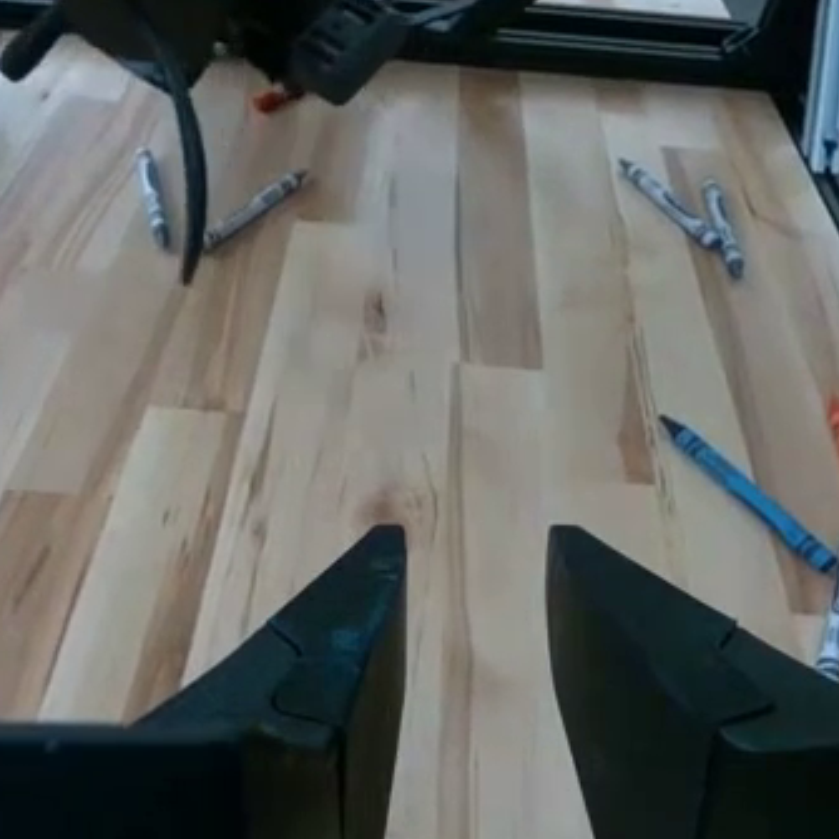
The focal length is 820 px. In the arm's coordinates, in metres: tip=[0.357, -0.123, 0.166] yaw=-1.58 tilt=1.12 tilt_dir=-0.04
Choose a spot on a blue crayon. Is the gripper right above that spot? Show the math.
Blue crayon: at (802, 543)
Where the gripper would land: below the image
Gap right in the image: about 0.156 m
Gap up in the image: about 0.128 m
Image right, in the arm's axes = (cos(yaw), sin(yaw)) = (cos(-1.58), sin(-1.58)) = (-0.009, -1.000)
Image up, in the arm's axes = (-sin(yaw), cos(yaw)) = (1.000, -0.009)
Move = gap right * image right + gap up * image up = 0.156 * (-0.009, -1.000) + 0.128 * (1.000, -0.009) = (0.127, -0.157) m
New position = tip + move = (0.357, -0.123) + (0.127, -0.157) = (0.484, -0.280) m
Distance to move = sqrt(0.127^2 + (-0.157)^2) = 0.202 m
Lined up (within 0.02 m)? 0.202 >= 0.02, so no
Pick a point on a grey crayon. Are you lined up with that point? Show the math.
Grey crayon: at (290, 182)
Where the gripper would land: below the image
Gap right in the image: about -0.070 m
Gap up in the image: about 0.361 m
Image right, in the arm's axes = (cos(yaw), sin(yaw)) = (cos(-1.58), sin(-1.58)) = (-0.009, -1.000)
Image up, in the arm's axes = (-sin(yaw), cos(yaw)) = (1.000, -0.009)
Move = gap right * image right + gap up * image up = -0.070 * (-0.009, -1.000) + 0.361 * (1.000, -0.009) = (0.362, 0.067) m
New position = tip + move = (0.357, -0.123) + (0.362, 0.067) = (0.719, -0.056) m
Distance to move = sqrt(0.362^2 + 0.067^2) = 0.368 m
Lined up (within 0.02 m)? 0.368 >= 0.02, so no
